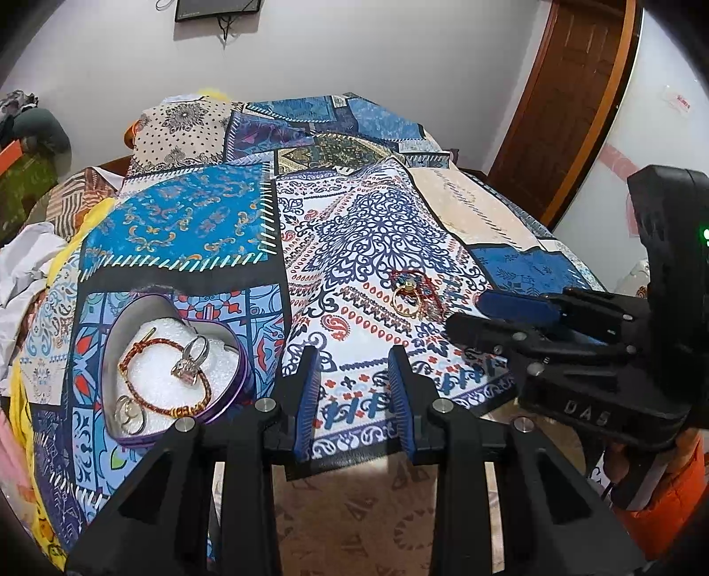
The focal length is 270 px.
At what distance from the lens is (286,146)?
43.6 centimetres

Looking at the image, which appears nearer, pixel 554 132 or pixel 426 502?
pixel 426 502

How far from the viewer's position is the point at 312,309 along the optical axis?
0.16 metres

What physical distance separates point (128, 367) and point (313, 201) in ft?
0.81

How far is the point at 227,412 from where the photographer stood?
0.404ft

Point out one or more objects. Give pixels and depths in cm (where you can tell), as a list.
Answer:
- purple heart-shaped tin (149, 306): 14.3 cm
- plain silver ring (129, 414)
- wooden door (567, 102)
- patchwork bedspread (377, 222): 21.8 cm
- stone-set ring (191, 361)

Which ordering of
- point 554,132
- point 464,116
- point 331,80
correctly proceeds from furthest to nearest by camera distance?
point 464,116, point 554,132, point 331,80

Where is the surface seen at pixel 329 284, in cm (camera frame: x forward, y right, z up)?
(17.6, -1.6, 0.1)

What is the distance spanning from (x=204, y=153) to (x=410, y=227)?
44.8 cm

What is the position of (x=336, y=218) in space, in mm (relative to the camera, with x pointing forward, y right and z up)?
(259, -18, 66)

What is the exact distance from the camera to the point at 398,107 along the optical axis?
1409 millimetres

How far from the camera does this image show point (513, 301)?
0.511 ft

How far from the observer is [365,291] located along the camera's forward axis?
0.569 feet

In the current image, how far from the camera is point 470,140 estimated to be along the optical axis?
1778mm

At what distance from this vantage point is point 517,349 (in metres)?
0.10

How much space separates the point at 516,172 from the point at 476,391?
2.17 meters

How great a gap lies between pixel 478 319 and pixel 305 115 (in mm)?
740

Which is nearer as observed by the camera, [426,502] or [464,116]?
[426,502]
